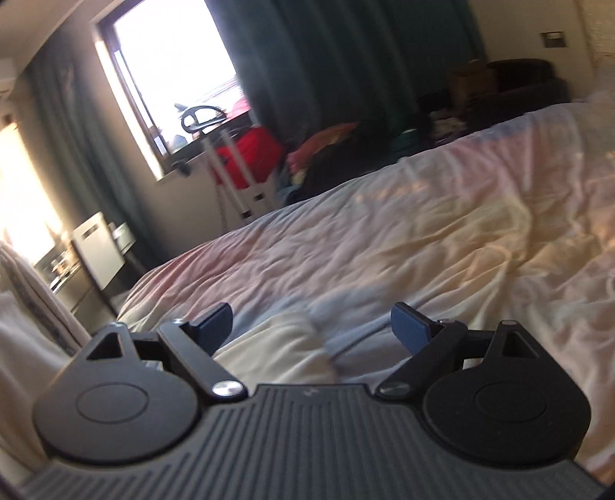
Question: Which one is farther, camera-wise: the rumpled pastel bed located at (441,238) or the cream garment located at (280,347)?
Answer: The rumpled pastel bed.

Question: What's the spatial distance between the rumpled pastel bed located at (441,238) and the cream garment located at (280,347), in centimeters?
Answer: Roughly 29.9 cm.

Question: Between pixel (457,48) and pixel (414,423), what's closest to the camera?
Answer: Pixel (414,423).

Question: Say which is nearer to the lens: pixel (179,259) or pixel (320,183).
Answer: Pixel (179,259).

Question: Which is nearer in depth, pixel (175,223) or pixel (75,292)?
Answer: Pixel (75,292).

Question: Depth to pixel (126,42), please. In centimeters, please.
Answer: Roughly 134.1 cm.

